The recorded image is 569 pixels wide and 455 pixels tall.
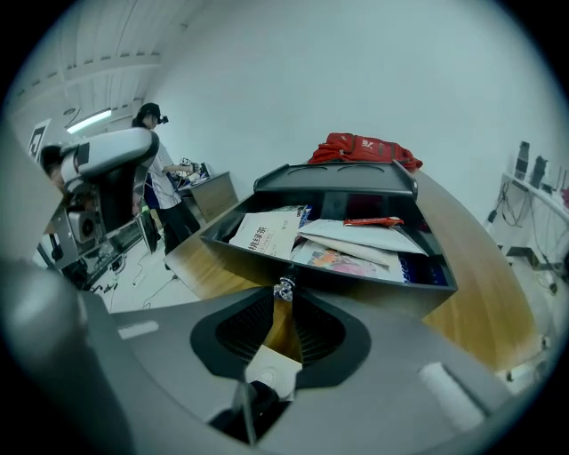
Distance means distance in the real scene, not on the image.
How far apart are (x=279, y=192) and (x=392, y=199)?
14.4cm

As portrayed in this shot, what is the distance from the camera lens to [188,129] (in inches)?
42.58

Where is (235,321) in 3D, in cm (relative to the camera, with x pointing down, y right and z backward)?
(5.3, -2.8, -6.2)

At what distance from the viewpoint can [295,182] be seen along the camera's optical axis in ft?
0.627

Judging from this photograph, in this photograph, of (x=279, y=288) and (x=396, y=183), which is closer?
(x=279, y=288)

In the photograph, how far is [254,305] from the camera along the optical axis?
0.078 m

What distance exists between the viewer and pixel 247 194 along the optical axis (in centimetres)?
125.5

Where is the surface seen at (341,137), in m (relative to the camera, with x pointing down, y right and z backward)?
(-0.411, 0.259, -0.533)

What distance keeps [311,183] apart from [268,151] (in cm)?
90.7

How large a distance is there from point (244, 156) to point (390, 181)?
3.712 feet

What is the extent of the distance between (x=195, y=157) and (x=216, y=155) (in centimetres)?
40.6

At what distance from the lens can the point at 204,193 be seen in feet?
3.357

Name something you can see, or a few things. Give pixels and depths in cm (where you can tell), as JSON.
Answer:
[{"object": "person", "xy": [156, 169]}, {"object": "red pen", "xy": [376, 221]}, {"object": "small metal knob", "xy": [284, 289], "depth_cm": 9.9}]

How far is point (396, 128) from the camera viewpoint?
0.488 m

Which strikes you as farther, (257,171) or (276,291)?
(257,171)

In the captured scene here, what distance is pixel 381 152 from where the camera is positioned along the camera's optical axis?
1.401ft

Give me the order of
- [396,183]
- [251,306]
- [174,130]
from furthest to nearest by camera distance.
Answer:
[174,130] → [396,183] → [251,306]

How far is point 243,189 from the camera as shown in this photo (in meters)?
1.242
